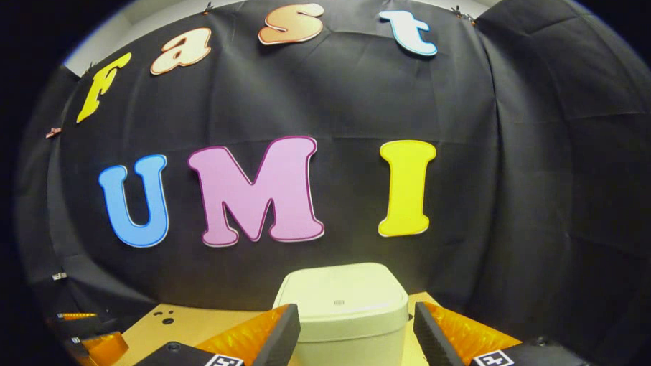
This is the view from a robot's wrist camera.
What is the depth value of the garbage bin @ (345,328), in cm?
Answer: Around 23.0 centimetres.
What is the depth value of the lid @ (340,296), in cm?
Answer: Around 29.2 centimetres.
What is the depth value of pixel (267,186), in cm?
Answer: Around 57.2 centimetres.
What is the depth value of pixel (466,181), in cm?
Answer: Around 59.5 centimetres.
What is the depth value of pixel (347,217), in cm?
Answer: Around 59.5 centimetres.
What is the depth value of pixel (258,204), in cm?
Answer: Around 57.7 centimetres.
